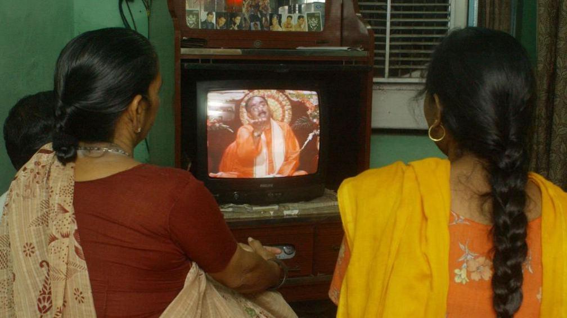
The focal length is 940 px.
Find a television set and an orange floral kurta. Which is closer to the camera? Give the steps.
Television set: pixel (261, 140), depth ≈ 338.1 cm
Orange floral kurta: pixel (472, 269), depth ≈ 201.0 cm
Compare the depths: 201.0 < 338.1
Closer to the camera: orange floral kurta
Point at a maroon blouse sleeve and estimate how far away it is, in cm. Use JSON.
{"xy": [202, 228], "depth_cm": 215.5}
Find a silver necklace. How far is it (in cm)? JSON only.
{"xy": [103, 149], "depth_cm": 218.6}
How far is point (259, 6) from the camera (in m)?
3.57
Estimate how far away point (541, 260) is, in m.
2.01
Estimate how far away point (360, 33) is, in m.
3.56
